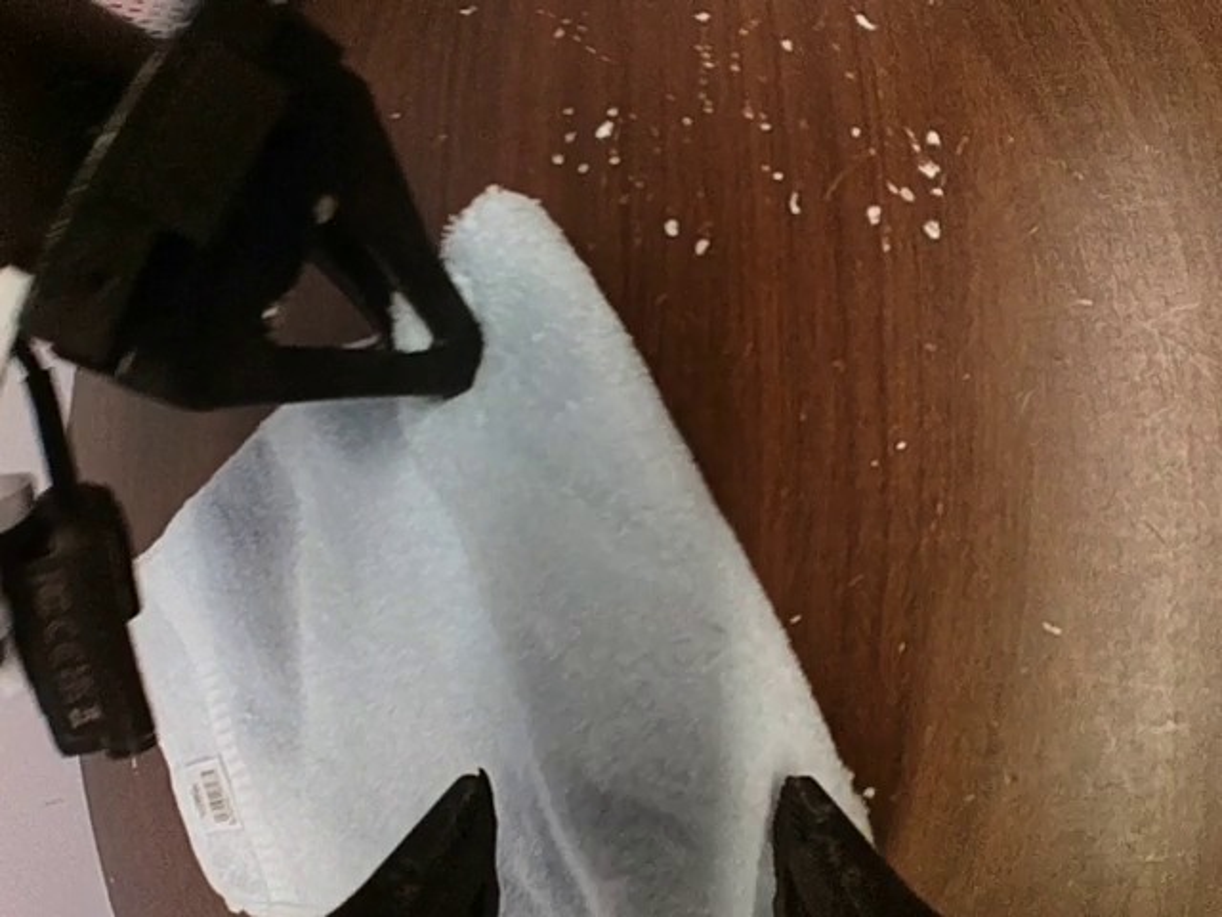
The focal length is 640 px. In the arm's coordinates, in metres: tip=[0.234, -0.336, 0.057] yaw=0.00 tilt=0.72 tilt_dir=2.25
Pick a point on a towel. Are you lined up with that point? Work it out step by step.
Towel: at (413, 593)
Spot straight below the gripper: (704, 761)
Offset right in the picture: about -0.080 m
Offset up in the picture: about 0.030 m
Picture right, in the arm's axes = (cos(yaw), sin(yaw)) = (cos(0.00), sin(0.00)) = (1.000, 0.000)
Picture up, in the arm's axes = (-sin(yaw), cos(yaw)) = (0.000, 1.000)
Move = offset right * picture right + offset up * picture up = -0.080 * (1.000, 0.000) + 0.030 * (0.000, 1.000) = (-0.080, 0.030) m
Target = tip + move = (0.234, -0.336) + (-0.080, 0.030) = (0.154, -0.306) m
Length of the move = sqrt((-0.080)^2 + 0.030^2) = 0.085 m
Lined up (within 0.02 m)? 0.085 >= 0.02, so no
